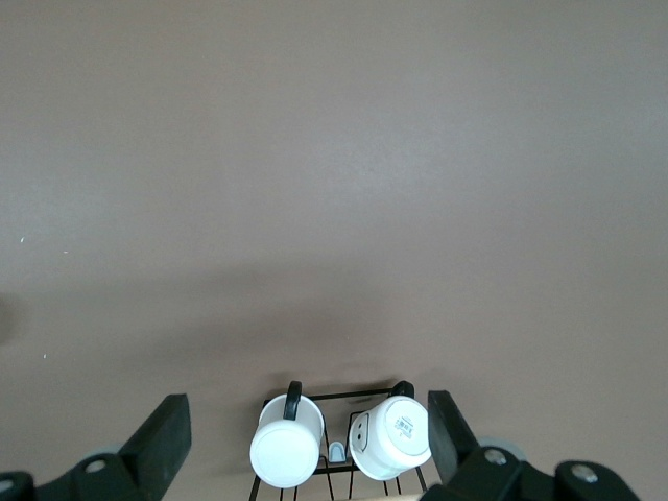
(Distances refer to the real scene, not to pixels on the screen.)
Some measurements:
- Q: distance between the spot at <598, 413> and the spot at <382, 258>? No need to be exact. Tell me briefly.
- Roughly 45 cm in a straight line.
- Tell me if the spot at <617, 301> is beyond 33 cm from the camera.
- Yes
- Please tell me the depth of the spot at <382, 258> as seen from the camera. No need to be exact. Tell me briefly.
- Approximately 63 cm.
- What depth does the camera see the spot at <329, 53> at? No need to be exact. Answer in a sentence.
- Its depth is about 59 cm.
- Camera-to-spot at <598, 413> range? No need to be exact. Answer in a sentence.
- I'd say 67 cm.
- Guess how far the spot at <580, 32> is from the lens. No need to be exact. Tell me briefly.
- 59 cm or so.
